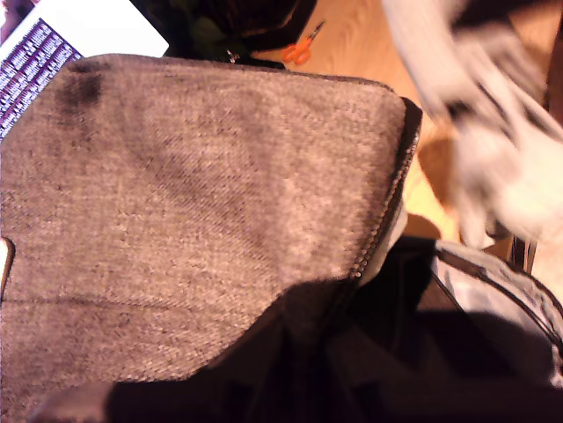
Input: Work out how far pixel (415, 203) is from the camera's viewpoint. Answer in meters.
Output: 0.401 meters.
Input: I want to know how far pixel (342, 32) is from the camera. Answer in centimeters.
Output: 58.5 centimeters.
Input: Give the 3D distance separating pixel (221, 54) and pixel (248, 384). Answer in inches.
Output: 25.9 inches.
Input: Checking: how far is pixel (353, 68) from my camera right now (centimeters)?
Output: 54.0 centimeters.
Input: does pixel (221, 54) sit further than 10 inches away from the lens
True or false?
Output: True.
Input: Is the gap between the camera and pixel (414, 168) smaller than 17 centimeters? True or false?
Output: False.
